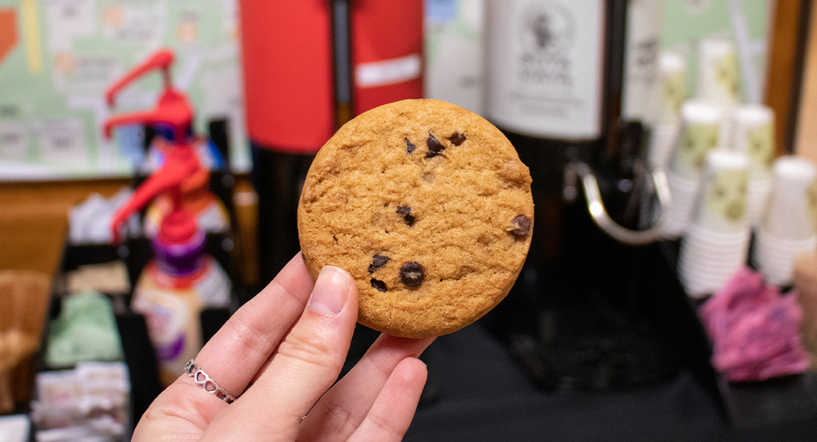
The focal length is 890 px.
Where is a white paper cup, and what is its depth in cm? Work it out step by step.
Pixel: (723, 193)
Edge pixels: (718, 232), (728, 151)
Size in the image = sqrt((728 - 718)^2 + (232 - 151)^2) = 82 px
Physical size ≈ 9.5 cm
Distance from the camera = focal length * physical size / size in the image = 890 * 9.5 / 82 = 103.1 cm
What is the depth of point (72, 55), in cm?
127.8
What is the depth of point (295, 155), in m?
1.02
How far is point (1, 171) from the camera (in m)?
1.31
